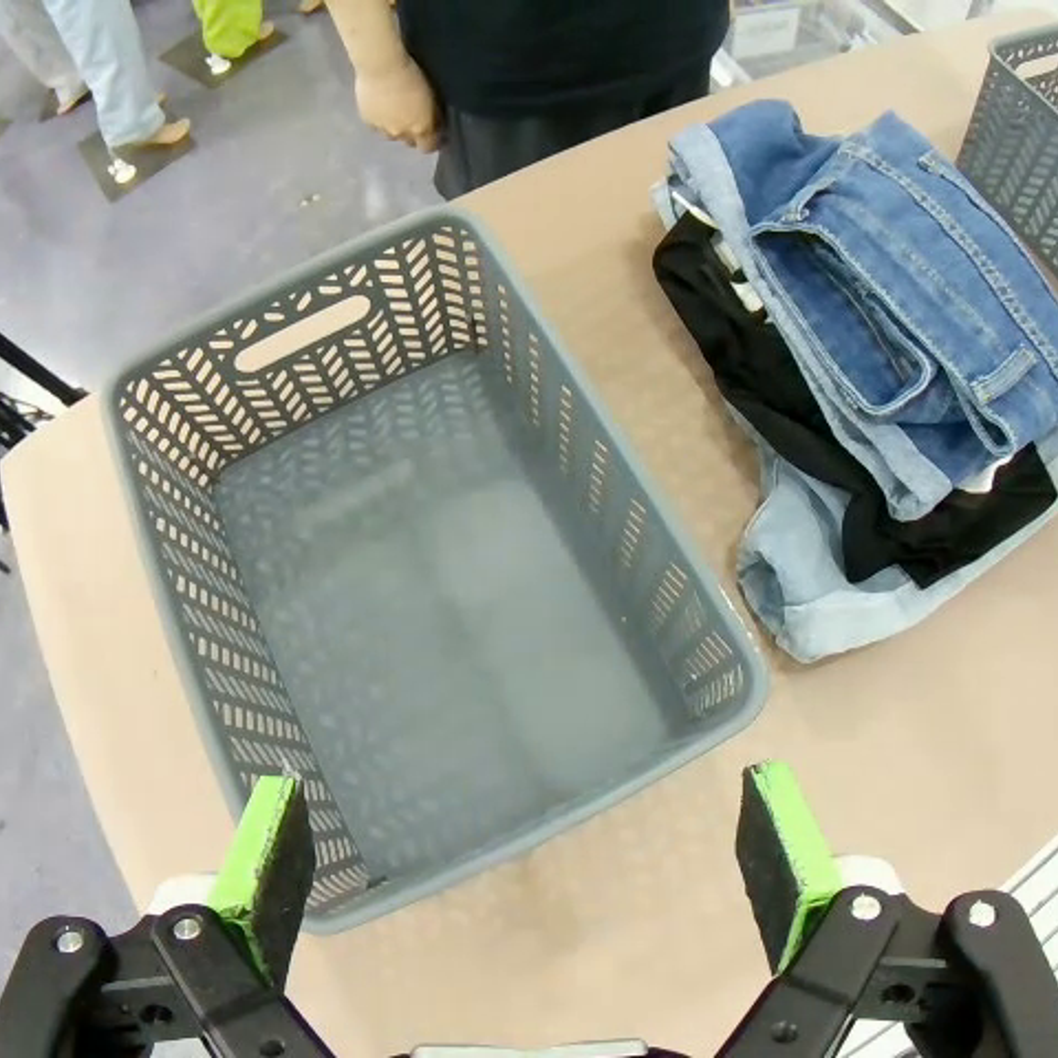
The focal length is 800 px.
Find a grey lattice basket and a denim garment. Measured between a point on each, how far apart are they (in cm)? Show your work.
Grey lattice basket: pixel (441, 607), depth ≈ 45.5 cm
Denim garment: pixel (940, 353), depth ≈ 35.2 cm
Offset across the image ≈ 28.7 cm
Depth offset = 45.5 - 35.2 = 10.3 cm
Distance = √(offset across the image² + depth offset²) = √(28.7² + 10.3²) = 30.5 cm
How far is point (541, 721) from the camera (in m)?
0.427
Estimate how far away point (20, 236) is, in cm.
185.2
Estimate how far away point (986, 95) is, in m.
0.469
